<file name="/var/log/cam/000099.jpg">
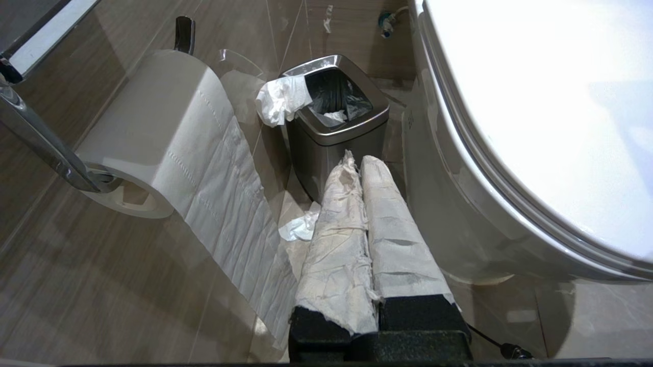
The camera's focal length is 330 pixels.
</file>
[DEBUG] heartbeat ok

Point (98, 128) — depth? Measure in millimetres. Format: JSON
{"estimate_mm": 193}
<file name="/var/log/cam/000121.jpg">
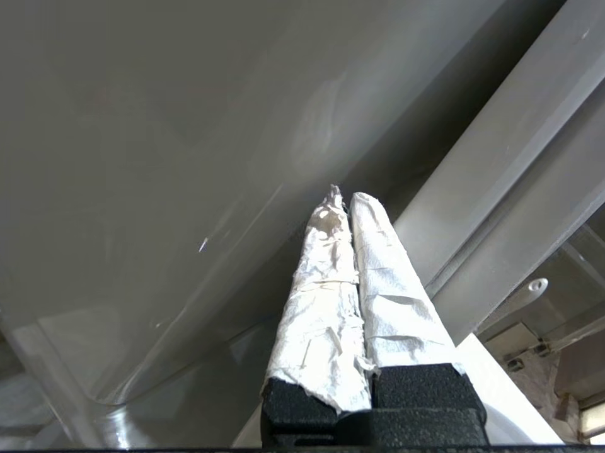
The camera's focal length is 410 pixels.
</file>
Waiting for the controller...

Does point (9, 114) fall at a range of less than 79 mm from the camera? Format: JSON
{"estimate": false}
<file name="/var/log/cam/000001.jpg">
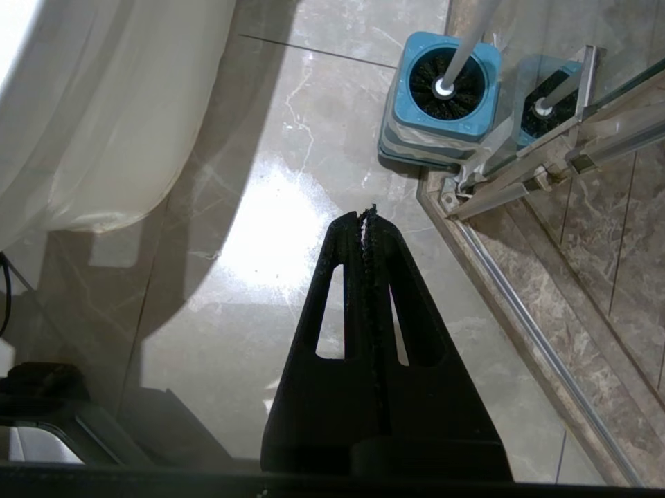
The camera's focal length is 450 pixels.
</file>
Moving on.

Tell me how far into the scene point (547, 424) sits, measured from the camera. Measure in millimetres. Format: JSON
{"estimate_mm": 588}
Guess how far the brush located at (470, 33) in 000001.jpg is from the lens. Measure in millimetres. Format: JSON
{"estimate_mm": 372}
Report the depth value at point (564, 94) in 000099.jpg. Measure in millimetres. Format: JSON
{"estimate_mm": 430}
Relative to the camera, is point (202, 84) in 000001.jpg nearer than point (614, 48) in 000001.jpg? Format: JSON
{"estimate": false}
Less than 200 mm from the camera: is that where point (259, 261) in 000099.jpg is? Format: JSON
{"estimate": false}
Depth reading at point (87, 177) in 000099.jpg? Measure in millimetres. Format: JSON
{"estimate_mm": 167}
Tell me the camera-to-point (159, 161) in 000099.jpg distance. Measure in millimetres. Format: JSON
{"estimate_mm": 193}
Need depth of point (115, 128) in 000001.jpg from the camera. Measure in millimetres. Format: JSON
{"estimate_mm": 382}
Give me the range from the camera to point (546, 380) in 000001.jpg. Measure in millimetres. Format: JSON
{"estimate_mm": 563}
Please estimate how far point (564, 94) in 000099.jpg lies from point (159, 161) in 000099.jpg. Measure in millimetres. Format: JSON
{"estimate_mm": 487}
